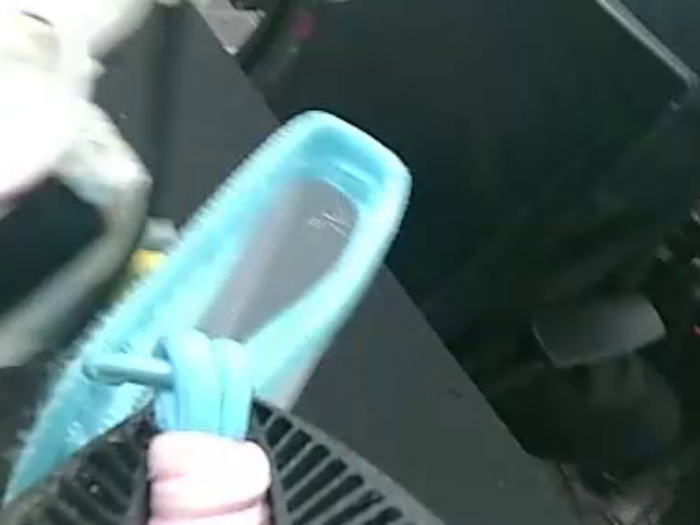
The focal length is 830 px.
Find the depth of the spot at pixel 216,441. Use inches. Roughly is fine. 5 in.
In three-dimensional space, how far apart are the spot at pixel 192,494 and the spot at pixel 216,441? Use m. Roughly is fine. 0.01 m.
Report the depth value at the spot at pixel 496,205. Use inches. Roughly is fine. 27 in.
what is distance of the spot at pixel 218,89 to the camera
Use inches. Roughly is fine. 22 in.
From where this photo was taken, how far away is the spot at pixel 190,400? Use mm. 120 mm.
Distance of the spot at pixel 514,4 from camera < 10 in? No.
